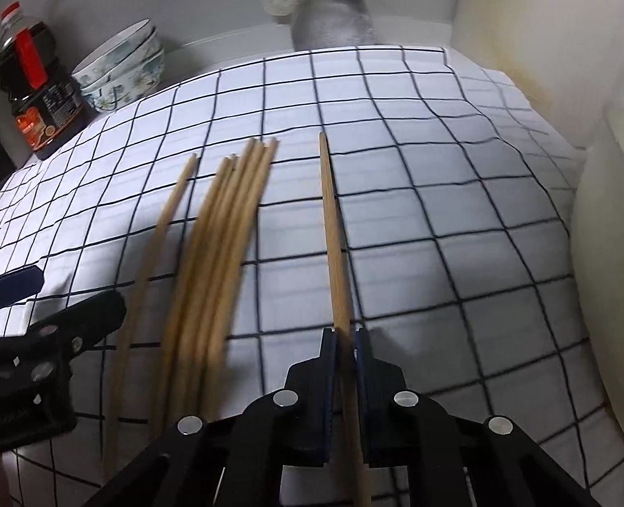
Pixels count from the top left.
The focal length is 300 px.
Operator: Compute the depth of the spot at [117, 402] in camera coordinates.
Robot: Depth: 0.117 m.
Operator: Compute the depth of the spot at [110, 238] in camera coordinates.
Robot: Depth: 0.180 m.
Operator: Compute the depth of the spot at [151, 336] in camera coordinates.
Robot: Depth: 0.137 m.
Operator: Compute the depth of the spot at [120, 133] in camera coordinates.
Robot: Depth: 0.252 m.
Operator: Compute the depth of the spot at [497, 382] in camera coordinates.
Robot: Depth: 0.106 m.
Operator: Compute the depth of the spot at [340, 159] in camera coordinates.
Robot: Depth: 0.194 m.
